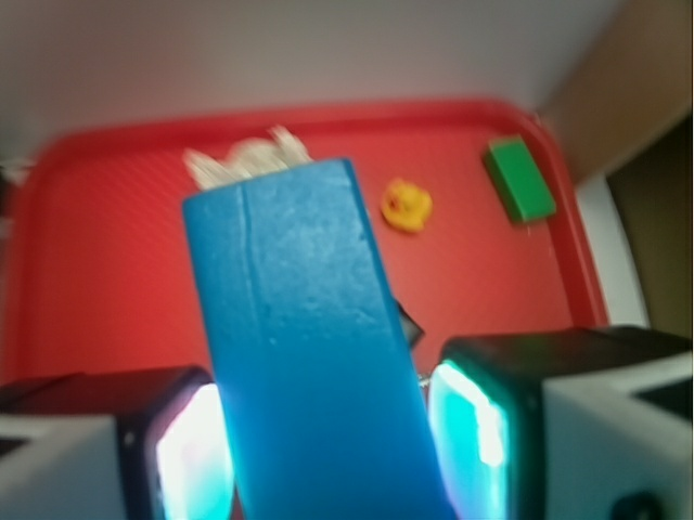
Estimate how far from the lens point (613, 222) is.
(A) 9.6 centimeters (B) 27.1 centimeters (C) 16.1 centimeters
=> B
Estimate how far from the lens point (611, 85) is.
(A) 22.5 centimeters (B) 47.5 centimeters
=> A
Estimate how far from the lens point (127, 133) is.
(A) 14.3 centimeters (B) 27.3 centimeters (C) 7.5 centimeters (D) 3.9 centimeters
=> B
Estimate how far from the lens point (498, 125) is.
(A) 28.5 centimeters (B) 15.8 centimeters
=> A
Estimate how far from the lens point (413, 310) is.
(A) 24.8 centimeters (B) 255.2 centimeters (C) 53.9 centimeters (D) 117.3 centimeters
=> A
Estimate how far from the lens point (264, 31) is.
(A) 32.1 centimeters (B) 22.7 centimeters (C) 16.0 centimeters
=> B
